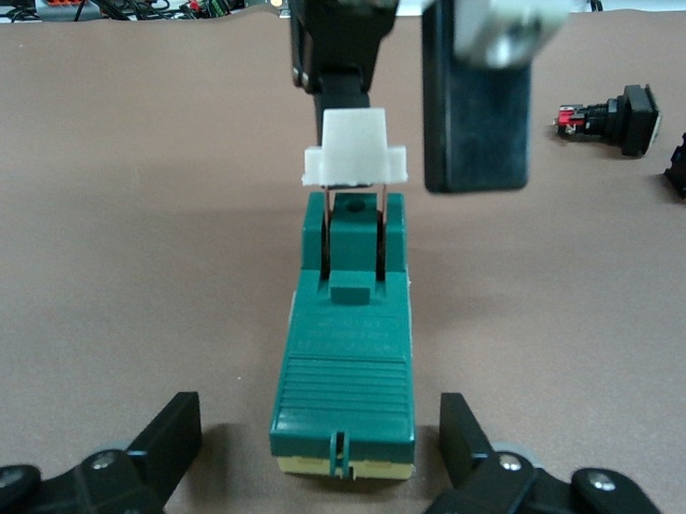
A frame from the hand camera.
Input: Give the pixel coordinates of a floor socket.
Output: I can't see the floor socket here.
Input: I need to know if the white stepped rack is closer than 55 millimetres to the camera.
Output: No white stepped rack in view, so I can't say.
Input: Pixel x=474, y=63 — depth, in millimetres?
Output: Its depth is about 115 millimetres.
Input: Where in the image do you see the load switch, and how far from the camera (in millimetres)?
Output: x=348, y=353, 138 millimetres
